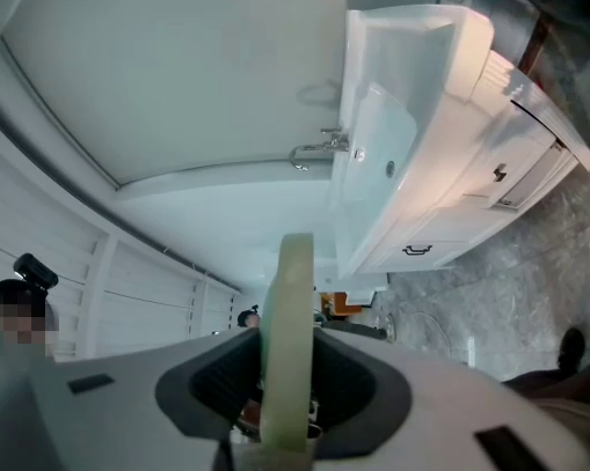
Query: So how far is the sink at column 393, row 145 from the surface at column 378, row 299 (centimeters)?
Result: 200 centimetres
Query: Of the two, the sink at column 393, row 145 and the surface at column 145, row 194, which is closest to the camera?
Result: the sink at column 393, row 145
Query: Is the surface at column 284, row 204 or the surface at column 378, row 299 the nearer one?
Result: the surface at column 284, row 204
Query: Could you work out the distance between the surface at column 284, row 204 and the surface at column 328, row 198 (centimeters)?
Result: 30 centimetres
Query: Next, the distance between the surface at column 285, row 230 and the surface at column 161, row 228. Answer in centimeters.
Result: 126 centimetres
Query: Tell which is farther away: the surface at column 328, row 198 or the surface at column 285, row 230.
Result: the surface at column 285, row 230
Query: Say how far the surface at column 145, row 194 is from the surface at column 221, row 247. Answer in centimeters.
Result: 102 centimetres
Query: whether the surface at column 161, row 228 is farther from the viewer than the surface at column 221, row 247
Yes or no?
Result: no
